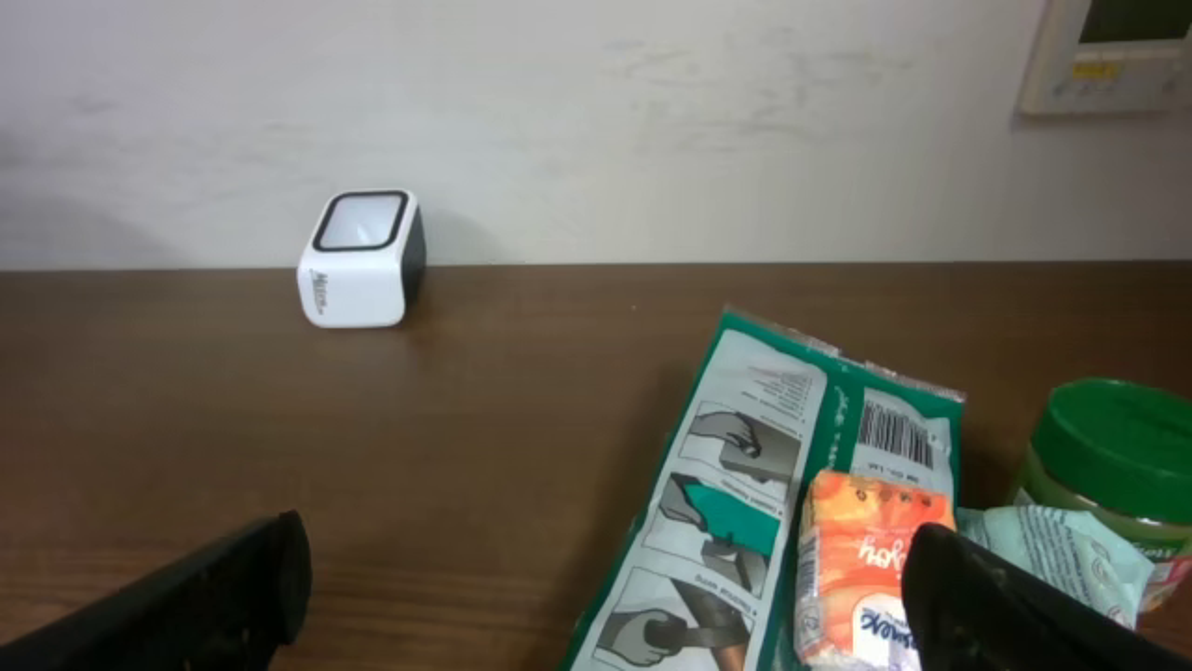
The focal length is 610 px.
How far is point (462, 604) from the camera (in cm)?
28.2
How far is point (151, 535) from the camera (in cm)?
32.7
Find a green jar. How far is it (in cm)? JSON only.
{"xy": [1107, 466], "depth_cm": 23.2}
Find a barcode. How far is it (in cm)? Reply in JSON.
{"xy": [891, 431], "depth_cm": 30.3}
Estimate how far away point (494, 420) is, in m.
0.405
